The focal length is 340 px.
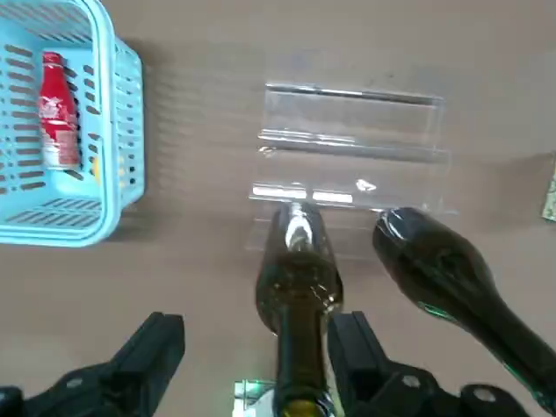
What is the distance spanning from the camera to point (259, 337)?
66.8 cm

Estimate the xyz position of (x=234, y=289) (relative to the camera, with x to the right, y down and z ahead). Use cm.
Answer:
(-8.2, 15.5, 64.9)

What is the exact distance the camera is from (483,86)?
561 millimetres

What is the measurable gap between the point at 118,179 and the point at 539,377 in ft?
1.512

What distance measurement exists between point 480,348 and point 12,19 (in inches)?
37.74

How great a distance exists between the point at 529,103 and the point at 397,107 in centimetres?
22.0

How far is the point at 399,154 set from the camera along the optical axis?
588 mm

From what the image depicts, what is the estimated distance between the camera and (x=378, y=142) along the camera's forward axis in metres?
0.585

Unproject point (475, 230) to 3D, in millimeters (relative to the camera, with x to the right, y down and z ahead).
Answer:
(359, 40, 610)

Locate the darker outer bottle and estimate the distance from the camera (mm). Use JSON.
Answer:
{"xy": [444, 271], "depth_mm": 303}

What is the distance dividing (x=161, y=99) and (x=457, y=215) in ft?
1.834

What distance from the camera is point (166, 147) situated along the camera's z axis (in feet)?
1.961

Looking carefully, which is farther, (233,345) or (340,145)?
(233,345)

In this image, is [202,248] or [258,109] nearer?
[258,109]

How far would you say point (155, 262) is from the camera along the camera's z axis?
643 mm

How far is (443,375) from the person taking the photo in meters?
0.675

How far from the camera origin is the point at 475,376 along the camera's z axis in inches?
26.43

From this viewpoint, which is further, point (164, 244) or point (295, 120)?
point (164, 244)

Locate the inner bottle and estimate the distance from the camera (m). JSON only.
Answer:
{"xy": [299, 278], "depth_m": 0.246}
